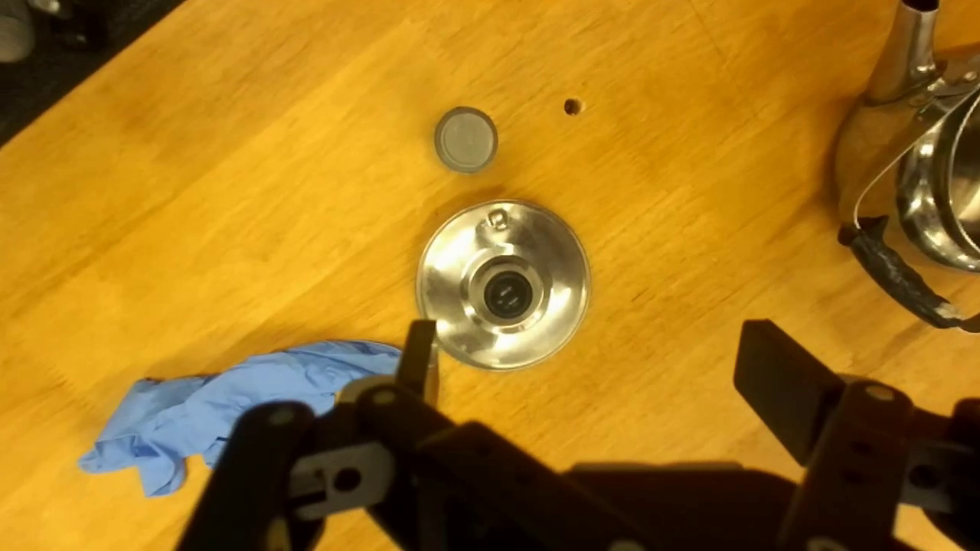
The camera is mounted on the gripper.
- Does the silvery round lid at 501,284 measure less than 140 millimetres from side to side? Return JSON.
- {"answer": true}
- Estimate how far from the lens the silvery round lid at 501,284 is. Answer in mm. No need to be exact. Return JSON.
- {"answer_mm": 285}
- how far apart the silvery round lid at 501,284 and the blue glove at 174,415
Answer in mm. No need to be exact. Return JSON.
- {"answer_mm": 183}
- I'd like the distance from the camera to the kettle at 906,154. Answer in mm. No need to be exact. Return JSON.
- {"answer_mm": 255}
